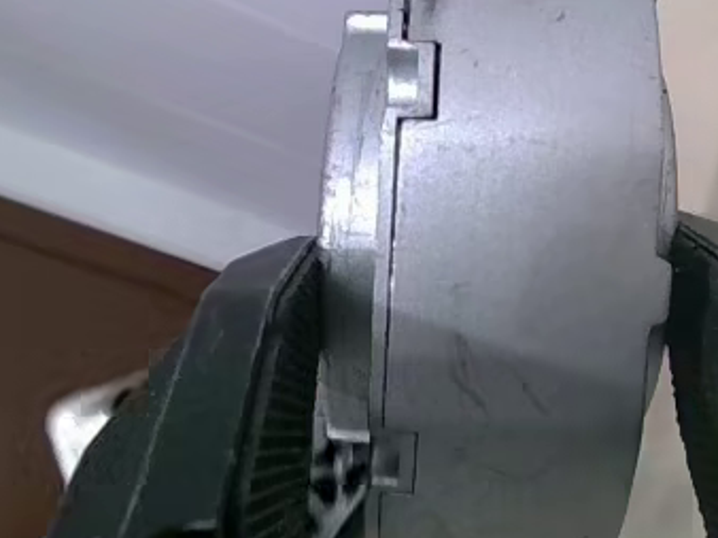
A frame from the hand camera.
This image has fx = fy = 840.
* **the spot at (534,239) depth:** 8.5 cm
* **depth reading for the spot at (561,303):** 8.5 cm
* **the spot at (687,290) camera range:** 8.9 cm
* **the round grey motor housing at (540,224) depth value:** 8.5 cm
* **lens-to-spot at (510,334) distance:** 8.5 cm
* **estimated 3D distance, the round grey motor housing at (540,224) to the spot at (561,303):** 0.8 cm
